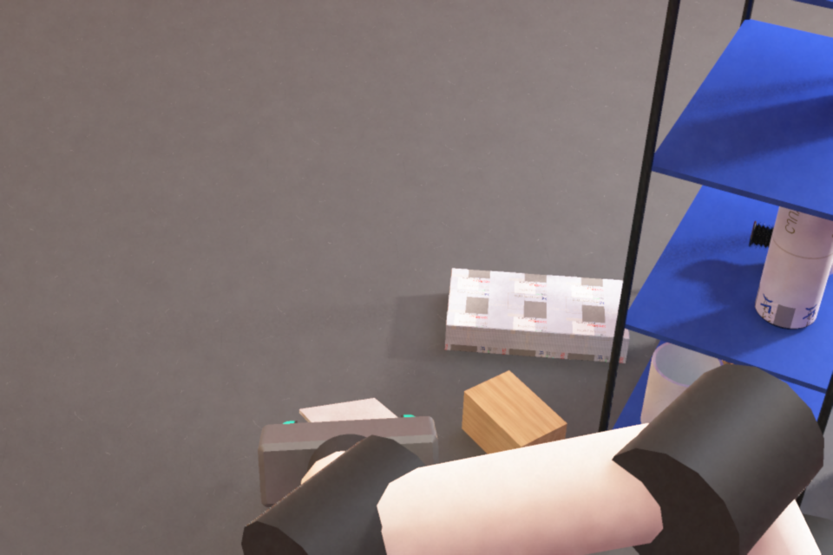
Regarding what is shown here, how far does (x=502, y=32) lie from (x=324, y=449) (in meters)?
1.10

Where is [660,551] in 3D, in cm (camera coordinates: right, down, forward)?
(15.5, 17.4, 77.1)

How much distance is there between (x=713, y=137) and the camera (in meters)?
0.99

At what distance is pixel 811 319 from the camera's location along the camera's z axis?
105.2 centimetres

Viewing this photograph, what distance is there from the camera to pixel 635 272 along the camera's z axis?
4.576 feet

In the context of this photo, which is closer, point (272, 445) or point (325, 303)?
point (272, 445)

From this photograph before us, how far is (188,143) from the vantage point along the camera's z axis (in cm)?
159.2

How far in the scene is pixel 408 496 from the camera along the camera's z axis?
0.79 m

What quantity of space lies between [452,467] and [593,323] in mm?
501

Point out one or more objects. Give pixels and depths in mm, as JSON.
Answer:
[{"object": "block", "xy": [508, 415], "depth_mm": 1134}]

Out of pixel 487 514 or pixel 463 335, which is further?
pixel 463 335

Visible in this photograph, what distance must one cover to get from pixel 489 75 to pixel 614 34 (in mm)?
245

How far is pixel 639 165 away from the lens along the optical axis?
5.175ft

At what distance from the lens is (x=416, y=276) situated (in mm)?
1379

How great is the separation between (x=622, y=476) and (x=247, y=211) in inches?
32.10

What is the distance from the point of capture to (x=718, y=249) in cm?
114.8

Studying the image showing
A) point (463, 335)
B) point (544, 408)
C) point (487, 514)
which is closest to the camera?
point (487, 514)

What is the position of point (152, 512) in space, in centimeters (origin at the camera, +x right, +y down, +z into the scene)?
(-23.8, 21.1, 109.5)
